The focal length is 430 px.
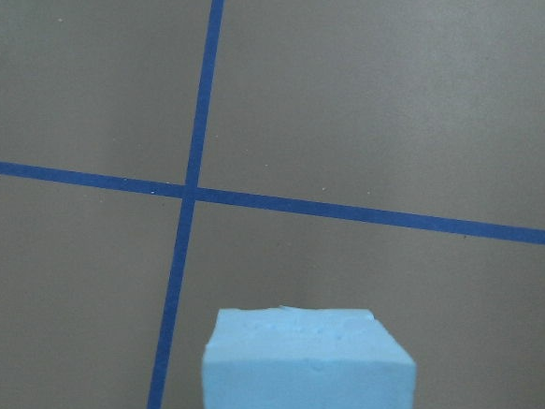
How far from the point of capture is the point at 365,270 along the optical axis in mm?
303

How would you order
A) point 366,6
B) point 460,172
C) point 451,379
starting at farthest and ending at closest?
1. point 366,6
2. point 460,172
3. point 451,379

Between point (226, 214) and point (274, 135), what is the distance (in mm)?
69

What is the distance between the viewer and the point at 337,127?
12.60 inches

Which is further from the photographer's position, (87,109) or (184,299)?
(87,109)

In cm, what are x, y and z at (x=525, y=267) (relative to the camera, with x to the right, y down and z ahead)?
(17.2, 4.3, 29.7)

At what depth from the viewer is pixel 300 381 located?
0.395ft

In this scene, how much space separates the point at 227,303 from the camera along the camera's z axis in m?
0.306

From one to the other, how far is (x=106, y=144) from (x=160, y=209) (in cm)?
6.8

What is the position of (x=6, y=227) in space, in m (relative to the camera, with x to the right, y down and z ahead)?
(-0.205, 0.018, 0.327)

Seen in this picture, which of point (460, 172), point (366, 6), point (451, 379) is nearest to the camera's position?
point (451, 379)

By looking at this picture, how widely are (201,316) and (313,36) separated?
0.741ft

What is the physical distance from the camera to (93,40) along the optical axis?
346 millimetres

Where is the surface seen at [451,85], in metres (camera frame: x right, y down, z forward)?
(0.132, -0.087, 0.319)

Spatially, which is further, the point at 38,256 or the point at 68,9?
the point at 68,9

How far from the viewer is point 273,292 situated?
0.305m

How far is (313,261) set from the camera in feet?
1.007

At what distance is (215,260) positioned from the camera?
0.312 m

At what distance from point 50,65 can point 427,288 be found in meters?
0.337

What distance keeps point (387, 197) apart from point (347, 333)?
187mm

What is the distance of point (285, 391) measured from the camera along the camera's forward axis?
120 millimetres

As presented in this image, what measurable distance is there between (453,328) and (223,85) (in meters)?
0.240

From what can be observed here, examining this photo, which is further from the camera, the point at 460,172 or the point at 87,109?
the point at 87,109
